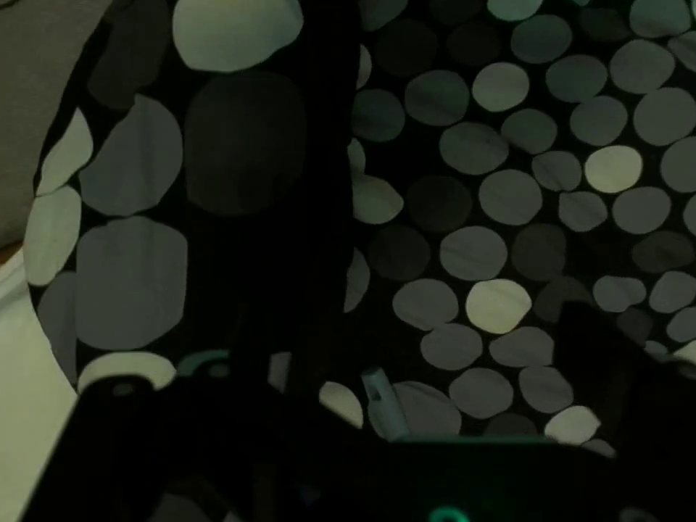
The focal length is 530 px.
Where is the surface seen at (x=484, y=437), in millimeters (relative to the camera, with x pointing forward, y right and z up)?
(512, 128, -167)

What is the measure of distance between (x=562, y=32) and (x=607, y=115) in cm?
7.4

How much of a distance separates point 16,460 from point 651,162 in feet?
2.157

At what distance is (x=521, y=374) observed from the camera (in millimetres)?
499

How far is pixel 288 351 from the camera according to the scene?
17.98 inches

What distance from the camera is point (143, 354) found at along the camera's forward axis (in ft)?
1.438

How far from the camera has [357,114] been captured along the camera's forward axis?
453 millimetres

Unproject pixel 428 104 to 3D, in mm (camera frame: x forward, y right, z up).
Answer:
(448, 66, 131)

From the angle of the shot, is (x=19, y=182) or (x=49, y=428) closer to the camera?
(x=49, y=428)

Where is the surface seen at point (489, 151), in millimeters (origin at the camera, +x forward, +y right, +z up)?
(449, 116, 90)

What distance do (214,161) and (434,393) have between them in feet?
0.950

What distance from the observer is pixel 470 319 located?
1.573 feet

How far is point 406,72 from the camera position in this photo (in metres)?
0.449

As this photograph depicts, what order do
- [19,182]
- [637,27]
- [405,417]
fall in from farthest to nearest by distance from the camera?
1. [19,182]
2. [405,417]
3. [637,27]

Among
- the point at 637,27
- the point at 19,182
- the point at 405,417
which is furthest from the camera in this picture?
the point at 19,182

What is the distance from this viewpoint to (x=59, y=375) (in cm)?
51.8

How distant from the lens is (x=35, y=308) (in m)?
0.487

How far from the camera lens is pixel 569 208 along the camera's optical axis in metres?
0.455

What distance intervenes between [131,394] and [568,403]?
48.7cm

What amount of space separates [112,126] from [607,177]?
0.426 meters

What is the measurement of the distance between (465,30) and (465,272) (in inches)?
7.82

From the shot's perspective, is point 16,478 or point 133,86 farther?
point 16,478

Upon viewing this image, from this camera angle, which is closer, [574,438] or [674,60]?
[674,60]
